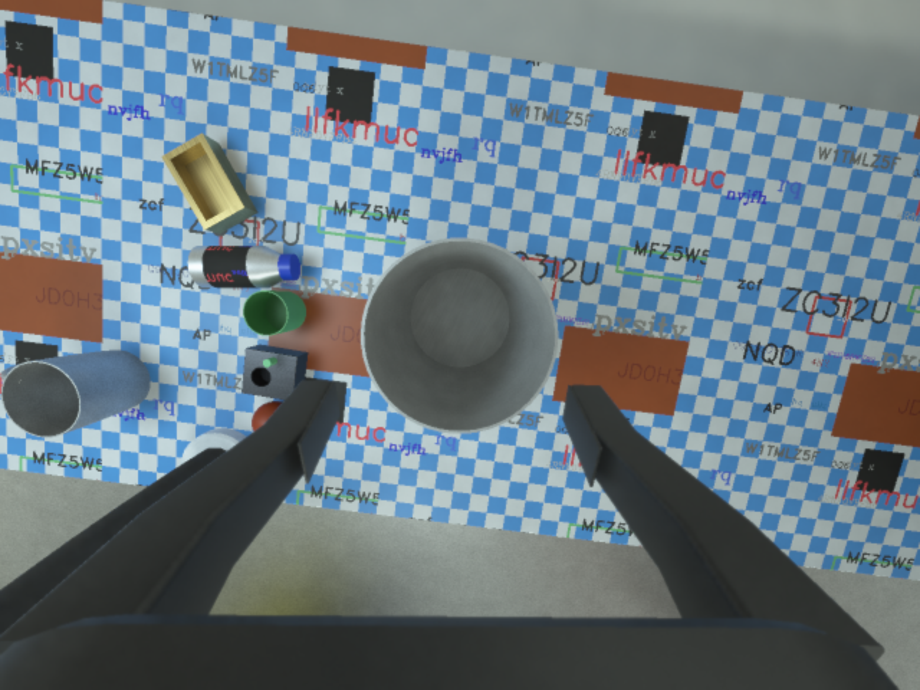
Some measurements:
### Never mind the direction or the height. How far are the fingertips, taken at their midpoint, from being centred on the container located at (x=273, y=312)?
about 212 millimetres

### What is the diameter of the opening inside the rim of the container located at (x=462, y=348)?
about 131 millimetres

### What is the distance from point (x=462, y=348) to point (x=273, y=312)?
about 233 millimetres

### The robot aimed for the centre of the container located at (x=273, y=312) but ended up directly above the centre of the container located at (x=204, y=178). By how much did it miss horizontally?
about 159 millimetres

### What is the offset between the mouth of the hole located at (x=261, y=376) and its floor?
about 23 millimetres

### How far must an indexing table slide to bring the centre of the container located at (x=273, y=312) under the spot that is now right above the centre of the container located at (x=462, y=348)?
about 213 millimetres

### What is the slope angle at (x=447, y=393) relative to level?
about 89°

